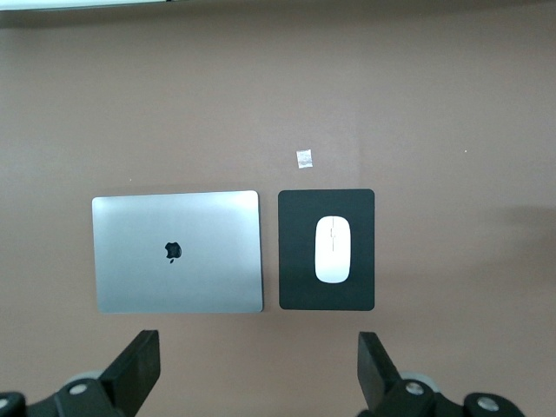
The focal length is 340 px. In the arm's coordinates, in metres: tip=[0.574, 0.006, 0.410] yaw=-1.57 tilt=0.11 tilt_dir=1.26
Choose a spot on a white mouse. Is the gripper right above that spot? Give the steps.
White mouse: at (333, 234)
Spot straight below the gripper: (300, 234)
Error right in the image ~ 0.055 m
Error up in the image ~ 0.000 m
Image right, in the arm's axes = (cos(yaw), sin(yaw)) = (cos(-1.57), sin(-1.57)) = (0.001, -1.000)
Image up, in the arm's axes = (-sin(yaw), cos(yaw)) = (1.000, 0.001)
Move = error right * image right + error up * image up = 0.055 * (0.001, -1.000) + 0.000 * (1.000, 0.001) = (0.000, -0.055) m
Target = tip + move = (0.574, 0.006) + (0.000, -0.055) = (0.574, -0.049) m
Length of the move = sqrt(0.000**2 + (-0.055)**2) = 0.055 m
Lined up (within 0.02 m)? 0.055 >= 0.02, so no
